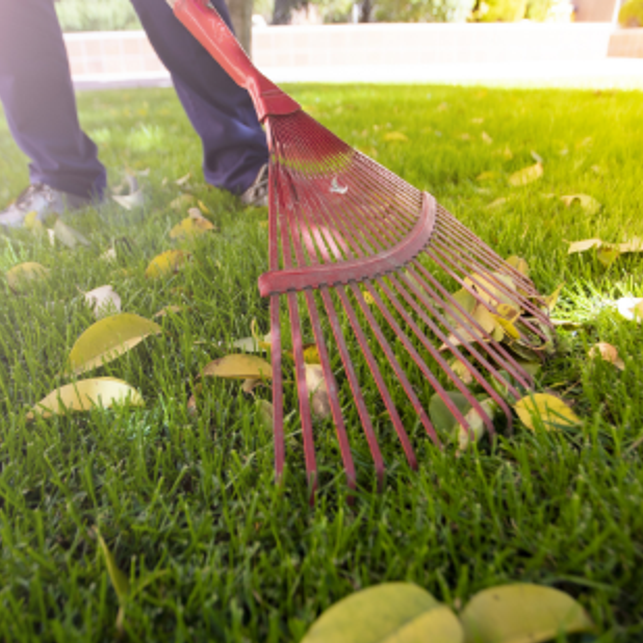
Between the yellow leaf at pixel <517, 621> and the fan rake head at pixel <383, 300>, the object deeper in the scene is the fan rake head.
